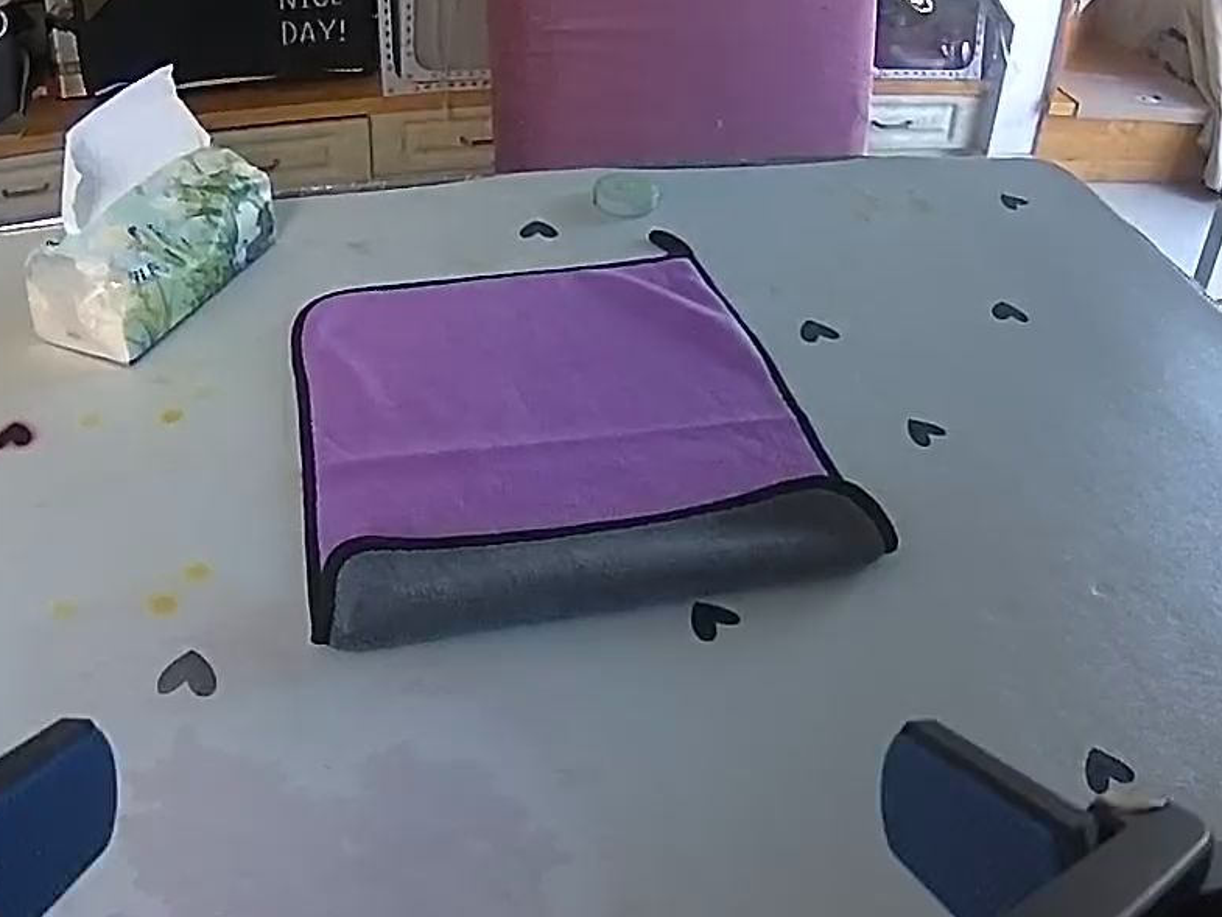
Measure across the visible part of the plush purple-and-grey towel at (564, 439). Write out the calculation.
True span ≈ 29.7 cm
Edge pixels: (303, 477), (796, 407)
Apparent span = √((796 − 303)² + (477 − 407)²) = 498 px
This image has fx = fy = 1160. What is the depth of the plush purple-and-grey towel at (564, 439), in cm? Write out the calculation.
Depth = focal length × true span ÷ apparent span = 1160 × 29.7 ÷ 498 = 69.2 cm
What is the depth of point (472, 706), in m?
0.53
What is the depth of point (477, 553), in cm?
57.9
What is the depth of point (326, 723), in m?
0.52
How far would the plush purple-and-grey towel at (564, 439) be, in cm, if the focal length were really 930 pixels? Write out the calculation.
Depth = focal length × true span ÷ apparent span = 930 × 29.7 ÷ 498 = 55.5 cm
